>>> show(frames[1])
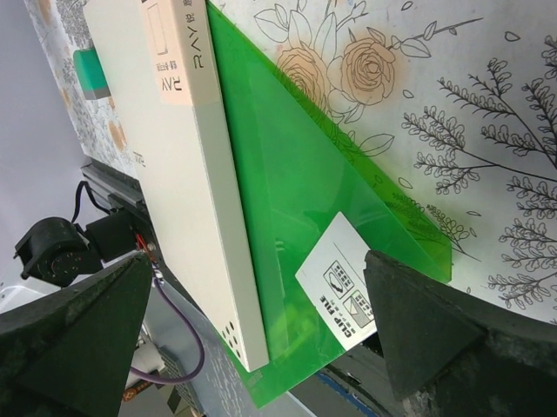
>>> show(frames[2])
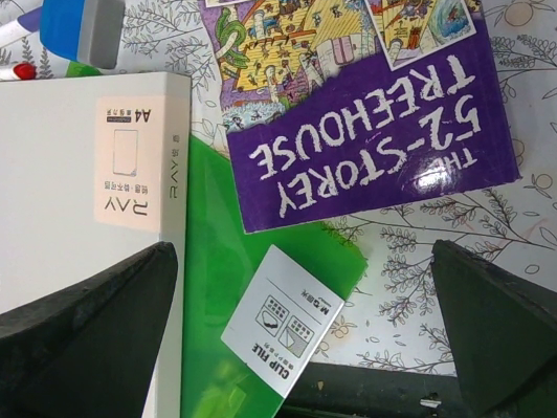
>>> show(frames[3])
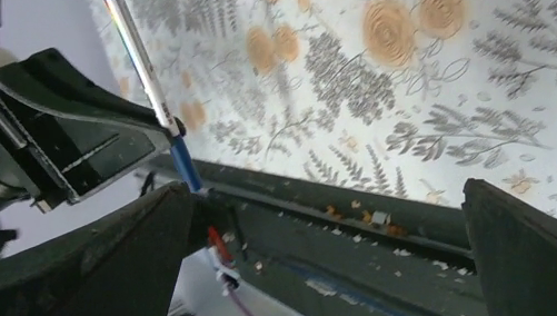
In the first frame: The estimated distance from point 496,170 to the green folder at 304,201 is 9.6 cm.
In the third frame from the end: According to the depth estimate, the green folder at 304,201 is 20.5 cm from the camera.
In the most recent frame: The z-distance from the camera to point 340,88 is 32.6 cm.
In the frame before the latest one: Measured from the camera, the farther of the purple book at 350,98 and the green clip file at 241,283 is the green clip file.
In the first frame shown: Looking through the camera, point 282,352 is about 28.7 cm away.
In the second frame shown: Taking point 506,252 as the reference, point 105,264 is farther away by 8.4 cm.
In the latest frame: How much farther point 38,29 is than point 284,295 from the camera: 27.4 cm.
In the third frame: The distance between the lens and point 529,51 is 20.3 cm.
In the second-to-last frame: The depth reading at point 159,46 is 28.3 cm.
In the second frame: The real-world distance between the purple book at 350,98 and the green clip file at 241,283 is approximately 12.8 cm.
